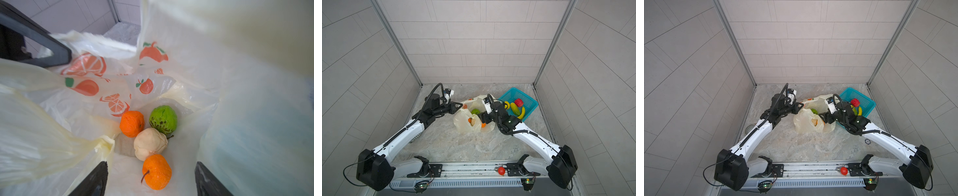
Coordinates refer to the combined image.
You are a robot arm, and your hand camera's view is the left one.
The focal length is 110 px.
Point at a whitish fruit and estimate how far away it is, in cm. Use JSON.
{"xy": [150, 145], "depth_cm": 24.2}
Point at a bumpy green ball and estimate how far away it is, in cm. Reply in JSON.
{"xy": [163, 119], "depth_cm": 26.3}
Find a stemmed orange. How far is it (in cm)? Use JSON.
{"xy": [157, 171], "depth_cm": 21.0}
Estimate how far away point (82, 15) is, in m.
0.575
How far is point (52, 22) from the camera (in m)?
0.507
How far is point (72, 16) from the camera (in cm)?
55.0
